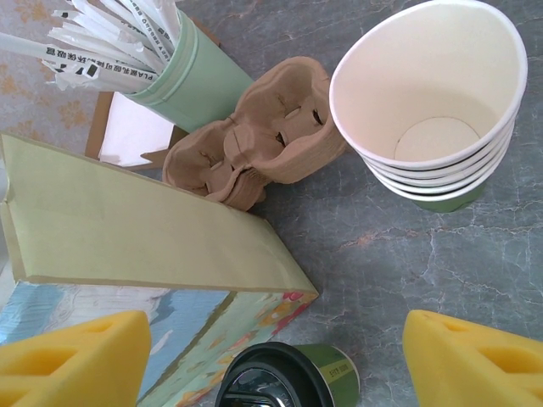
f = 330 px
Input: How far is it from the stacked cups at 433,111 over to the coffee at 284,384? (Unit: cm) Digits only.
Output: 21.7
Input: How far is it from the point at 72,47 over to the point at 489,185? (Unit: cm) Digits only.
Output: 42.5
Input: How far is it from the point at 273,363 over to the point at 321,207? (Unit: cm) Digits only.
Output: 18.3
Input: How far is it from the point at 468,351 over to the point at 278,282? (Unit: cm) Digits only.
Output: 22.7
